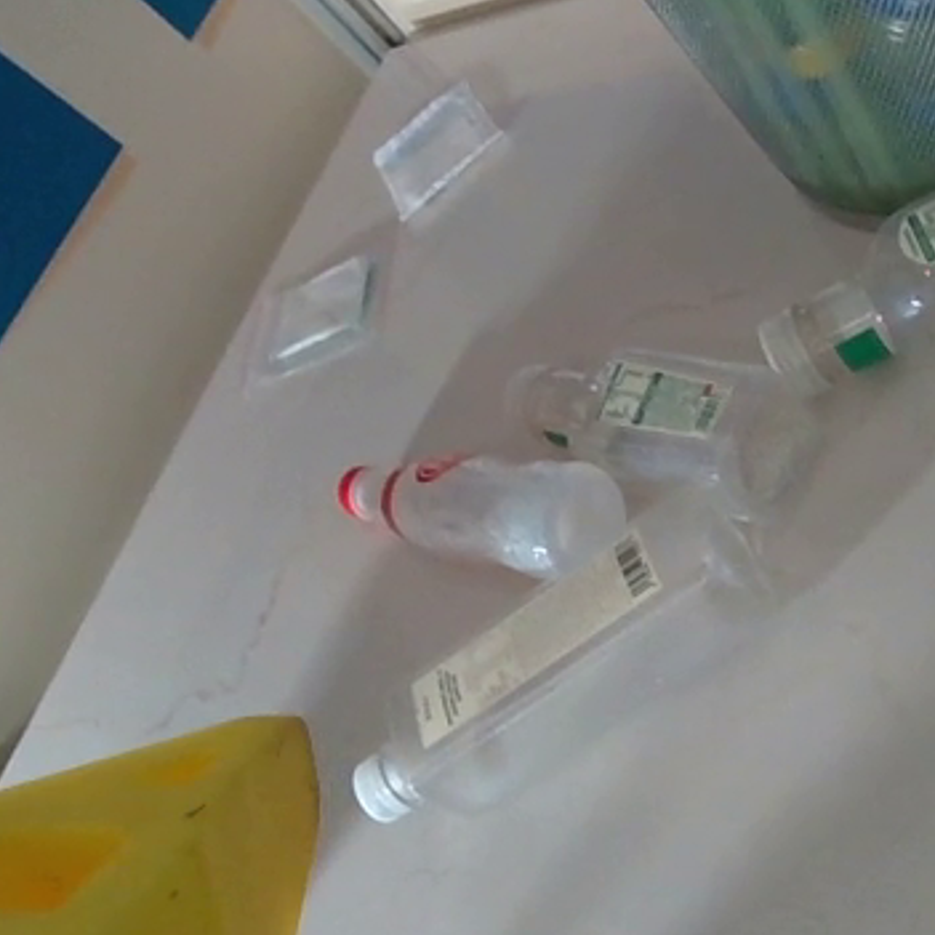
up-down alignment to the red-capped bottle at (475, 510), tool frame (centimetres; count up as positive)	-20
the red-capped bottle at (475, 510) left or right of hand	left
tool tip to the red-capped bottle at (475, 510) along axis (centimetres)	35
